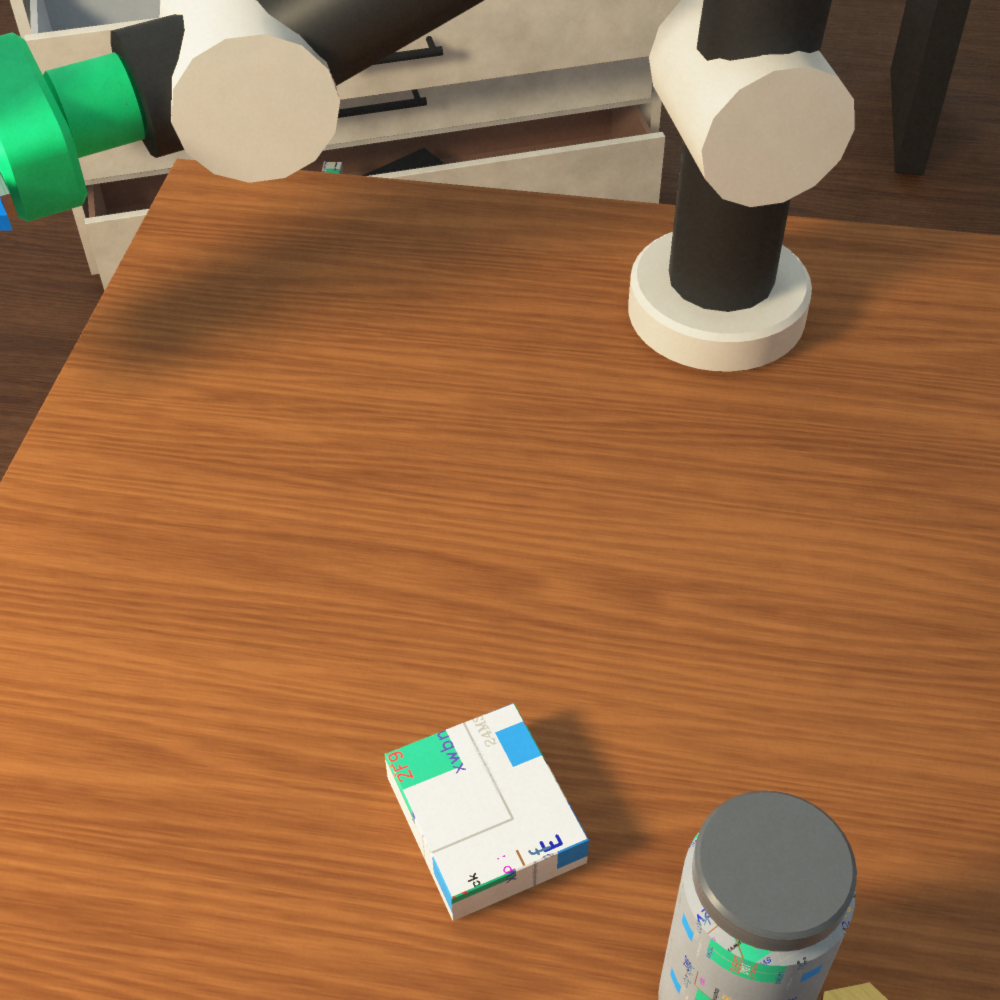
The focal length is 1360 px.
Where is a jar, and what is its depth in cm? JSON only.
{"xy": [760, 902], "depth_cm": 52.8}
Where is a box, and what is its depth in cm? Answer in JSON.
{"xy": [486, 810], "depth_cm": 69.4}
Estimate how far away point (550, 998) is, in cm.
65.8
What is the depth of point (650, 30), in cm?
171.4
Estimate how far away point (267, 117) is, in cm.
78.7
